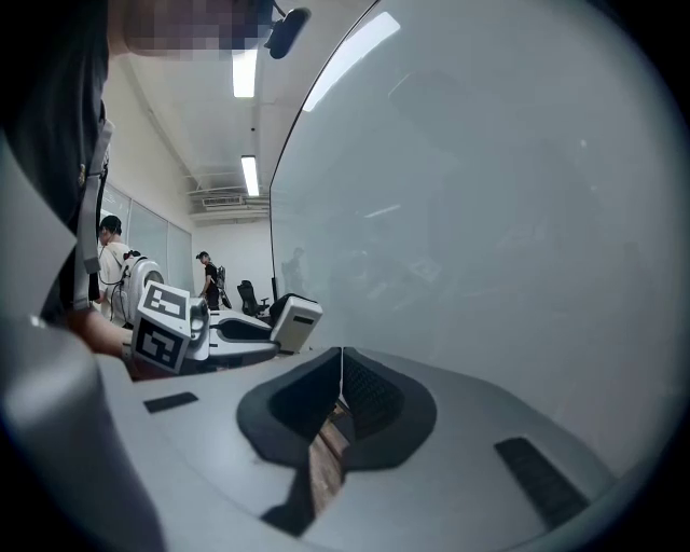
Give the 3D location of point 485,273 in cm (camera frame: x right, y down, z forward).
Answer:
(11.4, 0.1, 10.9)

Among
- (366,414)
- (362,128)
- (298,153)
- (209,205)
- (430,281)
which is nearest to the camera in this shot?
(366,414)

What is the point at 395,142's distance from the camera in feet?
0.536

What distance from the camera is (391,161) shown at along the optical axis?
0.173 m

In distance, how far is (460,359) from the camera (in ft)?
0.414

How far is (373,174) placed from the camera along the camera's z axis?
202 mm

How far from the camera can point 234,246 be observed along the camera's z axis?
142.36 inches

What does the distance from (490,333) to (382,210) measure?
17.7 cm

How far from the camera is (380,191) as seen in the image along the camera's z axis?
19.7 centimetres

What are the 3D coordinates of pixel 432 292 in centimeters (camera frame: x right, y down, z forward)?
(8.8, 2.0, 15.2)

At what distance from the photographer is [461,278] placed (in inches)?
4.97

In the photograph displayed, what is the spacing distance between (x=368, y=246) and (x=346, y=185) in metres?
0.117

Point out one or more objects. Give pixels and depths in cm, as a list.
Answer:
- eraser (292, 320): 21.8 cm

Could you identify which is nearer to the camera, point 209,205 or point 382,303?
point 382,303

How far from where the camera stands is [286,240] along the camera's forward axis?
0.620 m

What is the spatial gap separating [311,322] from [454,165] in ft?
0.832

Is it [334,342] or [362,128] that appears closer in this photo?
[362,128]

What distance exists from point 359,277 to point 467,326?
16.0cm
